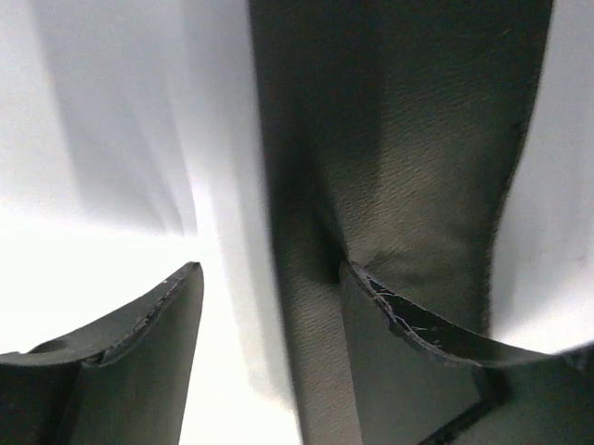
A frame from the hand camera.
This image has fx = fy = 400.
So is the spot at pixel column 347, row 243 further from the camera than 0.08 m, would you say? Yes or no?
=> Yes
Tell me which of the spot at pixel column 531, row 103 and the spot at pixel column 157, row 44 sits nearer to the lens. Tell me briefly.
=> Should be the spot at pixel column 157, row 44.
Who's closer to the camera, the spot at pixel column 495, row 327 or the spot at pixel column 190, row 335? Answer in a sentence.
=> The spot at pixel column 190, row 335 is the nearer one.
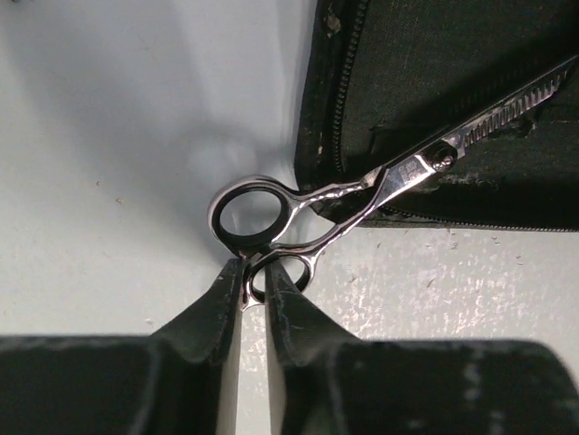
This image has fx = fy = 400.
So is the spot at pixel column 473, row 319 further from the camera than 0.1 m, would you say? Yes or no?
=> Yes
